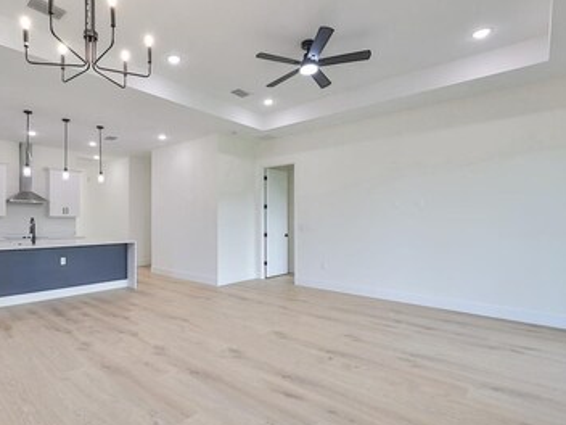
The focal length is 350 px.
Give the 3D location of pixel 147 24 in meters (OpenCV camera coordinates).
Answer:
(-1.33, -1.80, 3.17)

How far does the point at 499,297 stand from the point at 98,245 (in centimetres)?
572

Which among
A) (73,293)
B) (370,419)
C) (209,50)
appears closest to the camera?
(370,419)

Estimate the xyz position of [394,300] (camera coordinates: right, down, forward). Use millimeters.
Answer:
(1549, 1307, 5728)

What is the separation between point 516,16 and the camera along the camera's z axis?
3753 millimetres

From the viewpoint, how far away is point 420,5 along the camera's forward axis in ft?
11.1

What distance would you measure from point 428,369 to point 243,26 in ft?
11.5

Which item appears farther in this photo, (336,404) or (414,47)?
(414,47)

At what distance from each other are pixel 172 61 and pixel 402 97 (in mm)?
3052

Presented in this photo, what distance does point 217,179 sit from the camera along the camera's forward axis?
649cm

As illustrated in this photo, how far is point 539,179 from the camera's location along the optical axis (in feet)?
15.9

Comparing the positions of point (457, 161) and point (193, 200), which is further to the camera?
point (193, 200)

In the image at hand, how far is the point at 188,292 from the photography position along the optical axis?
5.75 metres

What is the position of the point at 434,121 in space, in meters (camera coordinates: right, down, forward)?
(2.01, -1.28, 5.48)

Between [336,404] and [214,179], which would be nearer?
[336,404]

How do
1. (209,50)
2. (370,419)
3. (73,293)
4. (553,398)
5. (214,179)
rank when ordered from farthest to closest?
(214,179)
(73,293)
(209,50)
(553,398)
(370,419)

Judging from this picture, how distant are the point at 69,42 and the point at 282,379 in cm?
376

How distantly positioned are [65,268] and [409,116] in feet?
18.7

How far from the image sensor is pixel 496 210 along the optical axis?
16.6 ft

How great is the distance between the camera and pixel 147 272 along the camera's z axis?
7.51 m

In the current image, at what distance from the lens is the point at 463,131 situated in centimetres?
529

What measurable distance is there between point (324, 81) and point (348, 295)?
3468 mm

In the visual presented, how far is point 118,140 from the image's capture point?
662cm
